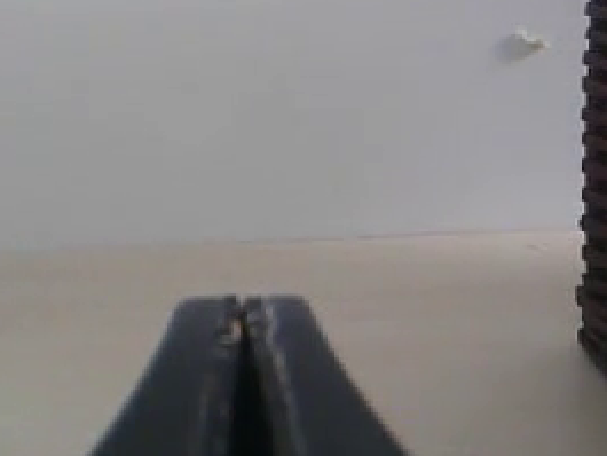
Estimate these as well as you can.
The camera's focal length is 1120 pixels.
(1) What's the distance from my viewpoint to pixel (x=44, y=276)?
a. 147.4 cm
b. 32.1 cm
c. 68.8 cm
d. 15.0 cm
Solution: c.
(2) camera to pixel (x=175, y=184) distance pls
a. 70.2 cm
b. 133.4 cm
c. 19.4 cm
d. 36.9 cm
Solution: a.
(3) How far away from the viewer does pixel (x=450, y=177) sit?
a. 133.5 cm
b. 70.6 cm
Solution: b.
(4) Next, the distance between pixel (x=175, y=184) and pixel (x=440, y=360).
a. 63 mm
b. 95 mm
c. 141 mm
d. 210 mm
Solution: d.
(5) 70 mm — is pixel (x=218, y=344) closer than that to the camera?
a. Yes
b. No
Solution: b.
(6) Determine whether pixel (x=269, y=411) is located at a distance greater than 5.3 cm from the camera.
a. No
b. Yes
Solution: b.
